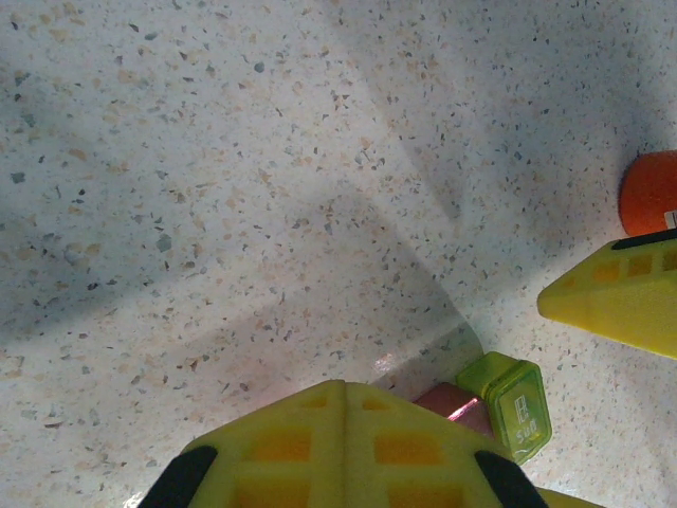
**how far away is pixel (464, 146) from the camera in this shot**
0.172 metres

**What is the depth value of pixel (69, 221)?**
0.112 metres

**Could you estimate how far pixel (435, 394) is from the camera?**
0.171 metres

**Which of pixel (476, 271) and pixel (57, 261) is at the front, depth-wise?**
pixel (57, 261)

**camera to pixel (347, 425) distance pls**
0.069 metres

**What is the distance between the camera and pixel (423, 104)?**
0.161 metres

